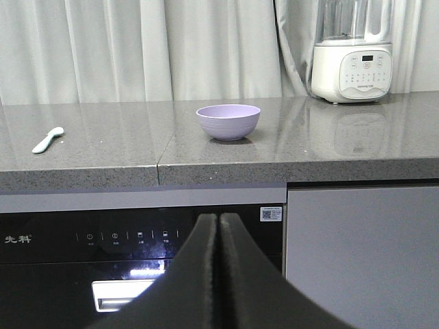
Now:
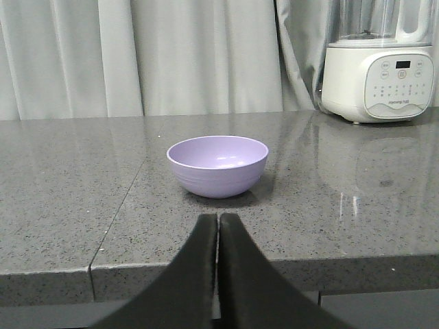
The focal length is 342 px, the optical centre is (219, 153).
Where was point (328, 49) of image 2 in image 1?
[315, 48]
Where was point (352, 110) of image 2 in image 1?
[331, 92]
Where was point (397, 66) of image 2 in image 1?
[363, 59]
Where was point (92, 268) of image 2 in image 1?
[159, 165]
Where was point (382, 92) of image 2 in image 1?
[352, 78]
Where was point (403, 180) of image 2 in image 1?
[351, 132]
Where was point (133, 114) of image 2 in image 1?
[165, 99]
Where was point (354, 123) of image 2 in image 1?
[334, 103]
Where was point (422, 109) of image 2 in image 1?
[384, 92]
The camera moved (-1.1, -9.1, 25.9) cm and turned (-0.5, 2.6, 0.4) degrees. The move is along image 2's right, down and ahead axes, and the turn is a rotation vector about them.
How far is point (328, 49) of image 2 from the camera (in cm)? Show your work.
Match in image 1: (315, 48)
Lens distortion: small
With the camera's turn undone = (315, 48) rotated by (0.5, -2.6, -0.4) degrees = (298, 45)
Parallax in x = 298 - 328 = -30 px
Pixels from centre = 298 - 219 = 79 px
Depth = (focal length × move right - pixels from centre × move ahead) / parallax = (342 × (-1.1) - 79 × 25.9) / (-30) = (-376.2 - 2046.1) / (-30) = -2422.3 / (-30) = 80.7 cm
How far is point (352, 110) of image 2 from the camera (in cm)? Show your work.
Match in image 1: (331, 92)
Lens distortion: small
With the camera's turn undone = (331, 92) rotated by (0.5, -2.6, -0.4) degrees = (314, 89)
Parallax in x = 314 - 352 = -38 px
Pixels from centre = 314 - 219 = 95 px
Depth = (focal length × move right - pixels from centre × move ahead) / parallax = (342 × (-1.1) - 95 × 25.9) / (-38) = (-376.2 - 2460.5) / (-38) = -2836.7 / (-38) = 74.6 cm
